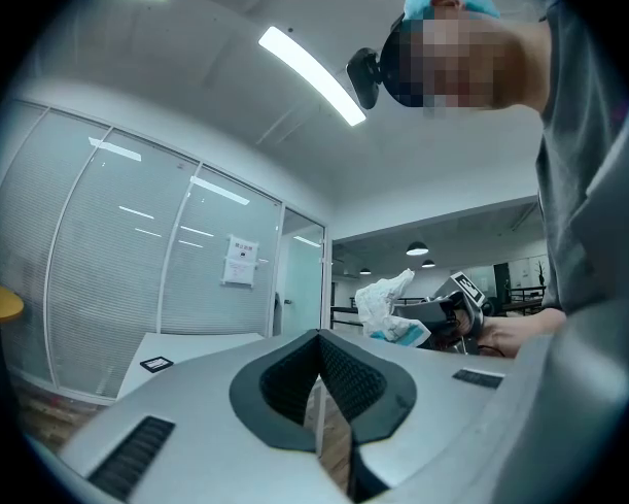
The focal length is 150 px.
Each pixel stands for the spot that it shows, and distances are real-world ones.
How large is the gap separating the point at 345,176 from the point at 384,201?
105.9 centimetres

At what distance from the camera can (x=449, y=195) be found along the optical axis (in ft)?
4.976

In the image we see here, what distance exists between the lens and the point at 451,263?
450.7cm

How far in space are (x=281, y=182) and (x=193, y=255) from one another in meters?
1.454

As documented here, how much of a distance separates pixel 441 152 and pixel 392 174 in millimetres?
829

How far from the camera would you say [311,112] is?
164.9 cm

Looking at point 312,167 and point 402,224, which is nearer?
point 402,224

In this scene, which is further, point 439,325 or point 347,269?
point 347,269

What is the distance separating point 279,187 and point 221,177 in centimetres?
77.4

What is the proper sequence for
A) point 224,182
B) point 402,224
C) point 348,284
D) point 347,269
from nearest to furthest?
point 224,182 → point 402,224 → point 347,269 → point 348,284

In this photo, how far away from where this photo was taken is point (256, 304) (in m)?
1.581

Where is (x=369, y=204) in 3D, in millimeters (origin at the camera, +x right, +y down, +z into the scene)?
(876, -765, 2354)

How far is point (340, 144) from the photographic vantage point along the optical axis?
232.4 centimetres

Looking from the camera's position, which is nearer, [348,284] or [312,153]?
[312,153]

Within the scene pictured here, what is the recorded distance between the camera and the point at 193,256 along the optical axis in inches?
47.22

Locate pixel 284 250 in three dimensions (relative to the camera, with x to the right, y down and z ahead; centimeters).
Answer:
(-39.0, -1.3, 200.9)

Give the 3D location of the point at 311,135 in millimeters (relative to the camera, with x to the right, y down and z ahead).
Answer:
(-65, -1916, 2197)

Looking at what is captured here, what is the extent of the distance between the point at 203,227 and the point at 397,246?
18.812 ft

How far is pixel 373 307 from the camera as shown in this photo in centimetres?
16.6

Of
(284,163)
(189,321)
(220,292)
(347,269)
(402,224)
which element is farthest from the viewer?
(347,269)

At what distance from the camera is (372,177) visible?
7.864 feet

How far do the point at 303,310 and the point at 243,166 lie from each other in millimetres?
2024

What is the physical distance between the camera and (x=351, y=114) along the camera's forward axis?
3.945 feet
